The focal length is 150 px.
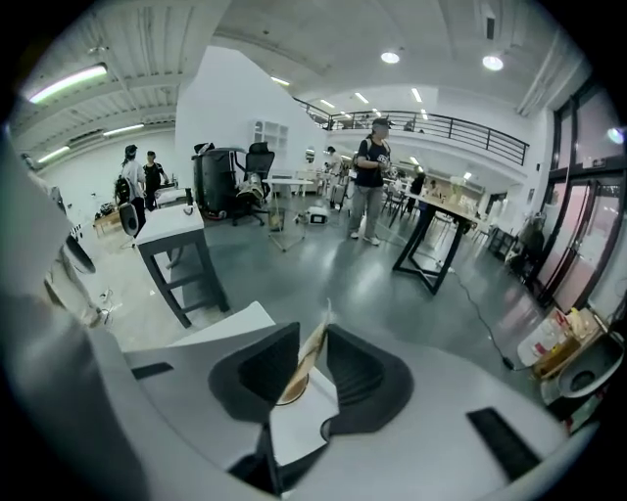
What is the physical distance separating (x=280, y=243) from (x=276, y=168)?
2870 mm

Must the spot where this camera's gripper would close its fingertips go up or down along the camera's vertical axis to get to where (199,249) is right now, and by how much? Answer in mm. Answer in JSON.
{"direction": "up", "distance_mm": 67}

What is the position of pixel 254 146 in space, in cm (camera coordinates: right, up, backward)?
(-91.9, 157.3, -183.8)

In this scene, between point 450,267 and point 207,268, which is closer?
point 207,268

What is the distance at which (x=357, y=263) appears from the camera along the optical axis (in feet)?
4.786

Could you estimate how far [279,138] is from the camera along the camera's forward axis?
10.406ft

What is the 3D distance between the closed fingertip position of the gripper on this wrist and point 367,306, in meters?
1.024

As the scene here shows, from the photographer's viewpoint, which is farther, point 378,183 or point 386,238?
point 386,238

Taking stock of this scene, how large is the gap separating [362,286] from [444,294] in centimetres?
89.0

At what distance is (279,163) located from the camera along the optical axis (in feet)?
11.570

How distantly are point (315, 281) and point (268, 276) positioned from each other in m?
0.382

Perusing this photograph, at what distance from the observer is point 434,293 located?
1111mm

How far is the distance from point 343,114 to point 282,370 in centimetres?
790.3

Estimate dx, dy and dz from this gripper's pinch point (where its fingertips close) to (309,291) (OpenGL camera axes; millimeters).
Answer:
(-42, -242, -959)

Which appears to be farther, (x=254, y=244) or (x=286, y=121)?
(x=286, y=121)

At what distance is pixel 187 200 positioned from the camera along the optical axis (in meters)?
0.835

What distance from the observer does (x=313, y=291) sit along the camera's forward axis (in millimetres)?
1070

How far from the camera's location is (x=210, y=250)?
4.386 feet

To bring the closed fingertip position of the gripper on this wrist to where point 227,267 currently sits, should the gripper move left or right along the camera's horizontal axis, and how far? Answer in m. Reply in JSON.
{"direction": "left", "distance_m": 0.758}

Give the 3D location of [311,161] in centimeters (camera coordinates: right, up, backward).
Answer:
(-15.2, 287.2, -430.8)

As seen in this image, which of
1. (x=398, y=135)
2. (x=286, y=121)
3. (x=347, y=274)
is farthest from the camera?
(x=398, y=135)

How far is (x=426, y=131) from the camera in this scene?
3793 millimetres

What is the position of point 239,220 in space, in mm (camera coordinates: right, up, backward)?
(-1165, 469, -2084)

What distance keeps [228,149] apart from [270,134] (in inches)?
71.75

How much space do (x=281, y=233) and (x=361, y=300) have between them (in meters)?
1.290

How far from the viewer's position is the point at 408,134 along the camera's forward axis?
12.592ft

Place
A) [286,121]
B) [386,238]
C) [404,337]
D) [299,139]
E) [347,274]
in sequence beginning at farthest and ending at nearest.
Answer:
1. [299,139]
2. [286,121]
3. [386,238]
4. [347,274]
5. [404,337]
